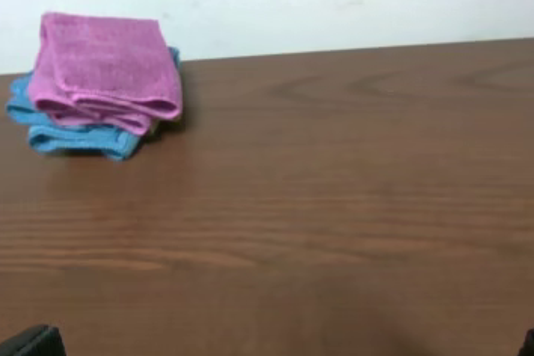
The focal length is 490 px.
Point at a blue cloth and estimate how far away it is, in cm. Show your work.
Location: (106, 139)
Edges: (11, 99), (114, 159)
Apparent size = sqrt((114 - 11)**2 + (159 - 99)**2) = 119 px
Physical size ~ 10.1 cm
Distance = focal length * physical size / apparent size = 490 * 10.1 / 119 = 41.6 cm
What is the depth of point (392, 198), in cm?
37.4
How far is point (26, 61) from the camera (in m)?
0.662
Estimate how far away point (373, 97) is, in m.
0.506
